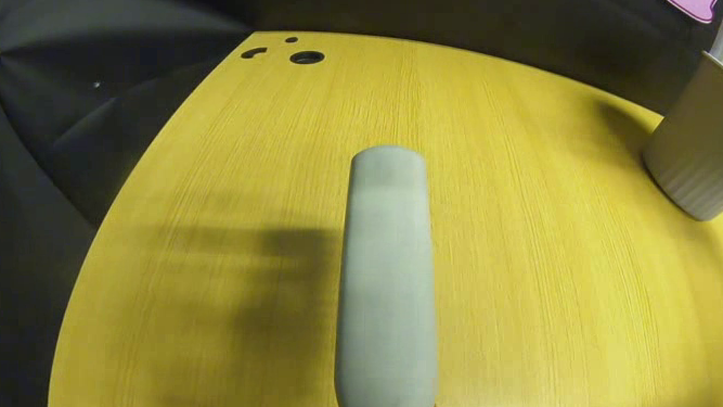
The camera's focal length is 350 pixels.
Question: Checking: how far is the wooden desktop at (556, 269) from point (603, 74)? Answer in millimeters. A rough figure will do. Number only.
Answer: 544

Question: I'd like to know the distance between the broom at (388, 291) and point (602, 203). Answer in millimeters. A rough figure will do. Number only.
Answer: 363

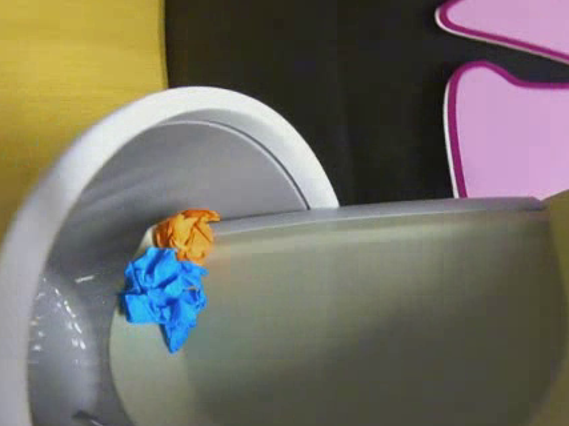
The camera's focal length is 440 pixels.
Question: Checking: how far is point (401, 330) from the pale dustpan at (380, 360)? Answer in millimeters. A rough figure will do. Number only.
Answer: 16

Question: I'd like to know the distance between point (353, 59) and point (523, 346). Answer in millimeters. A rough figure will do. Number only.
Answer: 326

